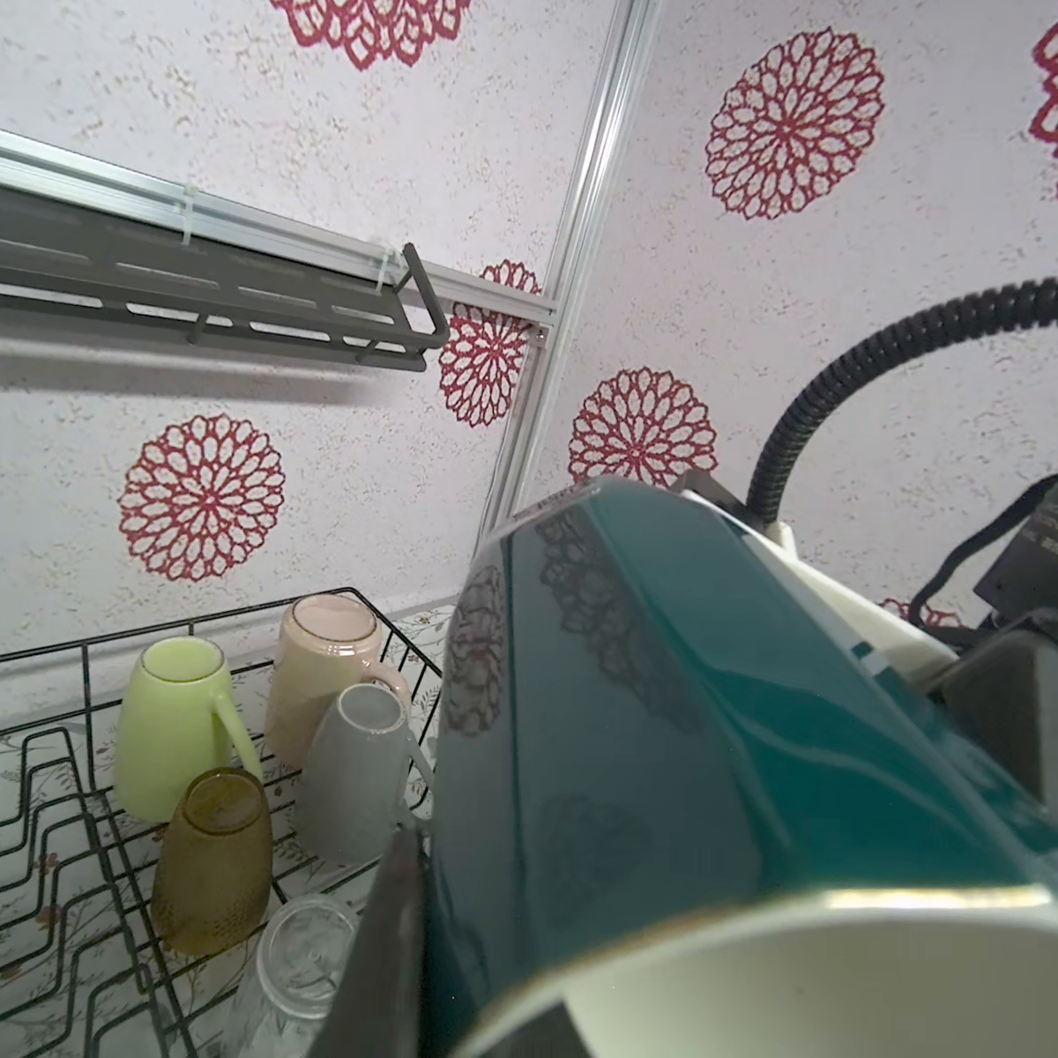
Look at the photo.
(1) To move the amber tumbler closer to the middle of the picture, which way would it have to go, right or left?
(1) right (2) left
Solution: (1)
(2) If the amber tumbler slid sideways at a constant speed, which way, left or right, would get it out of the photo later?
(1) right (2) left
Solution: (1)
